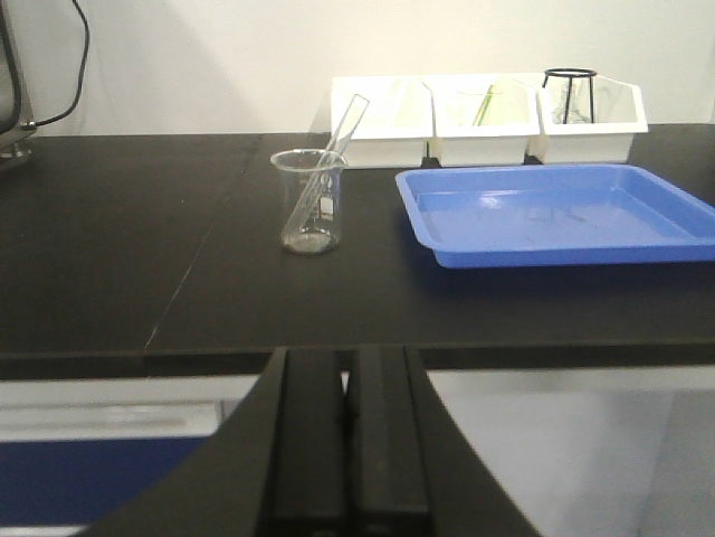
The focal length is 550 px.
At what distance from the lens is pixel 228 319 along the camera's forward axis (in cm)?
47.2

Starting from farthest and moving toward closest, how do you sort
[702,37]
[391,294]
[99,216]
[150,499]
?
[702,37] > [99,216] > [391,294] > [150,499]

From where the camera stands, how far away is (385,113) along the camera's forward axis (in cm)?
102.5

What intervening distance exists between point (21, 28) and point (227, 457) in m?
1.192

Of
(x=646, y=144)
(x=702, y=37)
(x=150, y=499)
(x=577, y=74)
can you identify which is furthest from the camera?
(x=702, y=37)

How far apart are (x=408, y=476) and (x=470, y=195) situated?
2.219ft

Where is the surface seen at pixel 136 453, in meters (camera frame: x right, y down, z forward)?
(-0.185, 0.189, 0.496)

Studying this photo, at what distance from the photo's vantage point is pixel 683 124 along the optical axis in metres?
1.074

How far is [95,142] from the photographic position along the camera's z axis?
1.059 meters

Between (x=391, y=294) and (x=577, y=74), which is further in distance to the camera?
(x=577, y=74)

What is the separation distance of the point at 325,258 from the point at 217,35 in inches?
25.76

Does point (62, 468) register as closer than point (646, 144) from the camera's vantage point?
Yes

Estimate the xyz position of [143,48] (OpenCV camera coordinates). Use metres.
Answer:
(-0.377, -0.371, 1.047)

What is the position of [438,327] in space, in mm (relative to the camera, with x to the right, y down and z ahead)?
(80, 69, 453)

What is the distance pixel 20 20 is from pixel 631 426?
1.310 metres

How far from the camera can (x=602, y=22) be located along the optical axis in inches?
40.04

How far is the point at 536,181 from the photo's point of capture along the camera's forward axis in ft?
2.402

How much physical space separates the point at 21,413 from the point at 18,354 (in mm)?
74

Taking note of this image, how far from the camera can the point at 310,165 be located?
1.993 ft

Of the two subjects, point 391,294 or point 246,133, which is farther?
point 246,133

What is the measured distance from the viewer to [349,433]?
0.297ft

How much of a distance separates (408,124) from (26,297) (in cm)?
64.1

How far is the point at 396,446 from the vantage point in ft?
0.275
